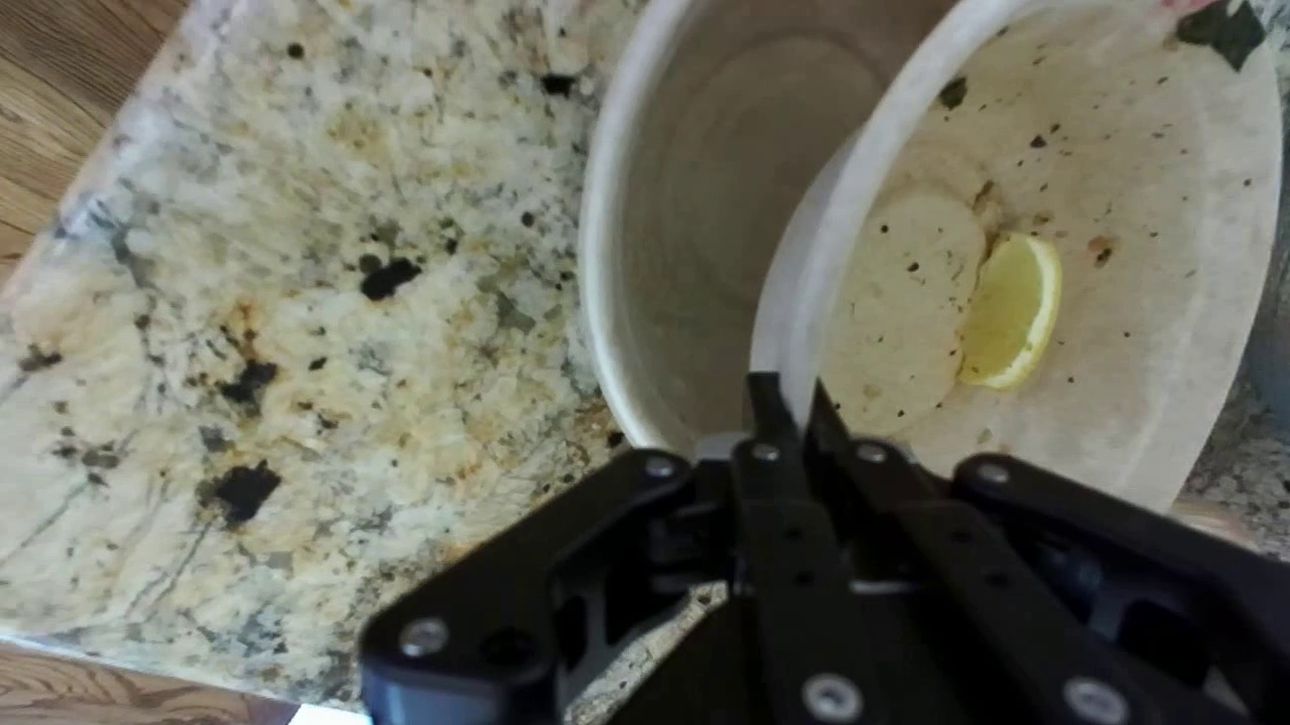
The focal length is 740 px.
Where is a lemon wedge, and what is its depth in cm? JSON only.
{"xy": [1011, 310], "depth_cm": 24.8}
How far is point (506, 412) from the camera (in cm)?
25.5
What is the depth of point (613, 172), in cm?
17.8
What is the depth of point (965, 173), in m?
0.232
